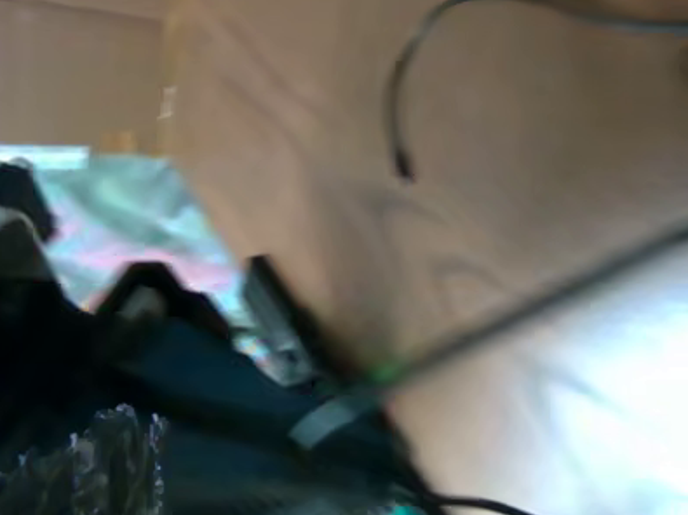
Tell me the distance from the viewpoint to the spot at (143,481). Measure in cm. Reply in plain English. The z-distance from the camera to the spot at (143,481) is 9.9 centimeters.
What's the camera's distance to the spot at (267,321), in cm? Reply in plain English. The distance between the lens and the spot at (267,321) is 63.0 centimeters.
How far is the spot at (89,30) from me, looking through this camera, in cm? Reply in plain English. The spot at (89,30) is at a depth of 78.4 centimeters.
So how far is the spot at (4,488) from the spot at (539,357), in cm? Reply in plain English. The spot at (4,488) and the spot at (539,357) sit about 34.2 centimeters from each other.
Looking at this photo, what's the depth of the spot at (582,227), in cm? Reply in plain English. Seen from the camera, the spot at (582,227) lies at a depth of 32.9 centimeters.
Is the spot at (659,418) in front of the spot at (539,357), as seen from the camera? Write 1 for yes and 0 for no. 1
